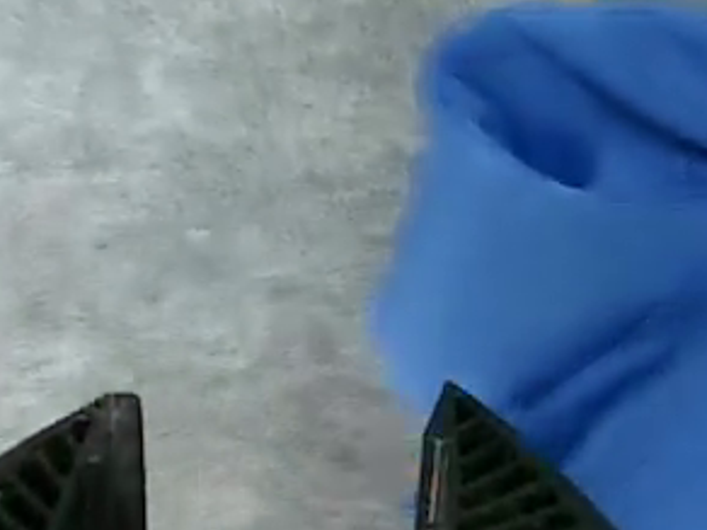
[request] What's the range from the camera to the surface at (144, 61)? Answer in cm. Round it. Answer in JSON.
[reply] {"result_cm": 18}
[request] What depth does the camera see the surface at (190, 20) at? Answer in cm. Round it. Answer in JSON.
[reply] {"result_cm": 18}
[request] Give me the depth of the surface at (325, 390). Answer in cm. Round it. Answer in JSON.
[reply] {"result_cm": 20}
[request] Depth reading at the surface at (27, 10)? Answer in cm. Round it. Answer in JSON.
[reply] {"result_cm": 17}
